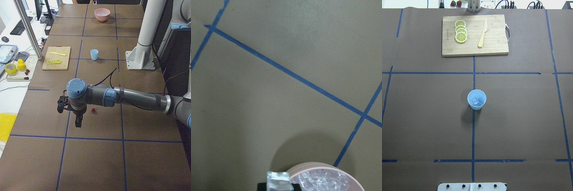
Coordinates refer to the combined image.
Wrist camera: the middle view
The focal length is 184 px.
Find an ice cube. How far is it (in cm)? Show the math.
Location: (278, 180)
Endpoints: (266, 181), (290, 181)
Size in the image = 290 - 266 = 24 px
True size ≈ 2.0 cm
Depth = focal length × true size / size in the image = 184 × 2.0 / 24 = 15.3 cm
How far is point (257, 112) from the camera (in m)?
0.422
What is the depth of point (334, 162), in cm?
43.9
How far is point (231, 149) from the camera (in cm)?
42.5
